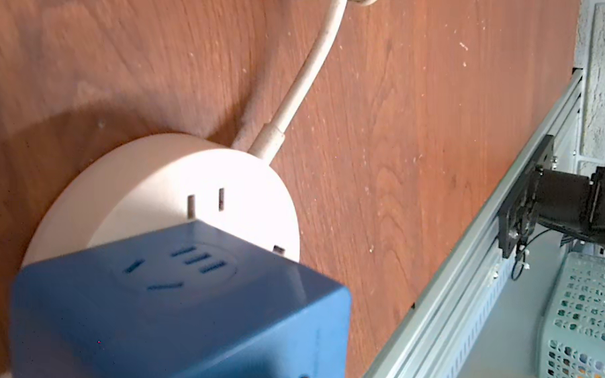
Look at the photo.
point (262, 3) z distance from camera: 18.0 centimetres.
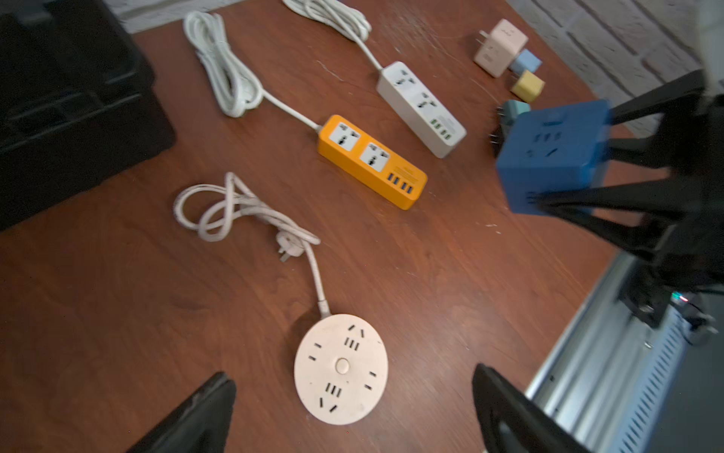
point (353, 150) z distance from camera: 34.7 centimetres.
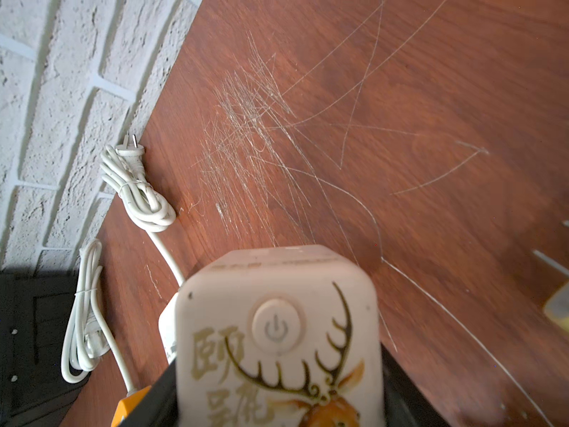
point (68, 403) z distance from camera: 39.8 centimetres.
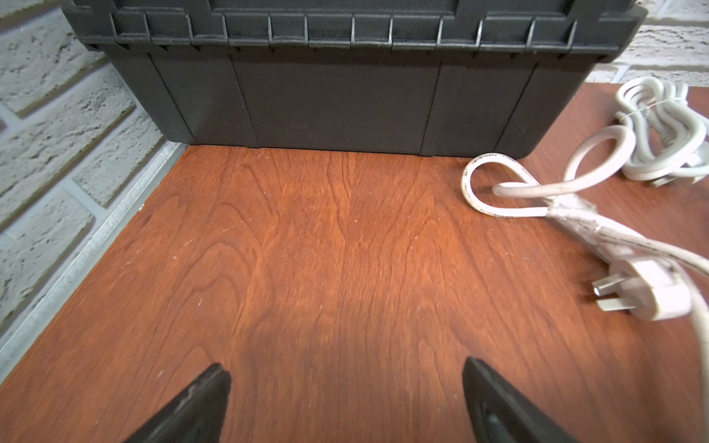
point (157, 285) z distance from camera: 18.1 centimetres.
